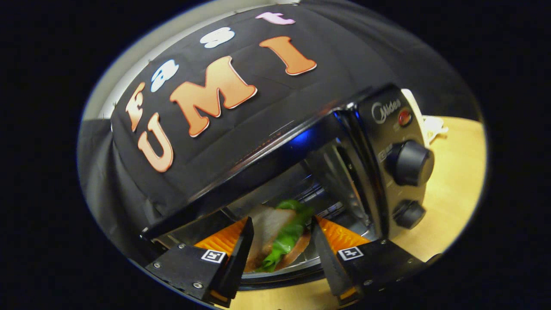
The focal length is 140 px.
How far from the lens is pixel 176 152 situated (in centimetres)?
50.6

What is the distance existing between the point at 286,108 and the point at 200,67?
18.41 inches

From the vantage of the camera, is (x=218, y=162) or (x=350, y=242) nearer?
(x=350, y=242)

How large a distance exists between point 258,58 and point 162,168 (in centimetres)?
73.7

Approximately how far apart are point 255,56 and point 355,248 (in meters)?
0.68

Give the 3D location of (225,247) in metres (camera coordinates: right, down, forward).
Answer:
(-0.037, 0.067, 0.072)

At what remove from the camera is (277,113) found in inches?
18.98

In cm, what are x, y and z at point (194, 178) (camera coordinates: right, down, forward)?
(-38.0, 8.7, 53.8)

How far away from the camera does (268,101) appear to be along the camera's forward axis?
0.47m

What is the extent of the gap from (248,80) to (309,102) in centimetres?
25.3

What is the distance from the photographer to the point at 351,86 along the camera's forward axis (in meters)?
0.46

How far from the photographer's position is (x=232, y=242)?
0.08 metres

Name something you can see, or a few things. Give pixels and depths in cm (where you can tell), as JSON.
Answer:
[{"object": "toaster oven", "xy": [327, 172]}, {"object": "red indicator light", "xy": [404, 116]}, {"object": "pale wooden table", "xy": [452, 193]}, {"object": "sandwich", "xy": [280, 241], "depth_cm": 10.8}]

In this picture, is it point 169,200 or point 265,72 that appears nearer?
point 265,72

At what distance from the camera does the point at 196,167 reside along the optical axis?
52.6 centimetres

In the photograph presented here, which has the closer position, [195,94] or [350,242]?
[350,242]

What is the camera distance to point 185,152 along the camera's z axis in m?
0.51

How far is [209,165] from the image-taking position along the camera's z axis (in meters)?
0.52
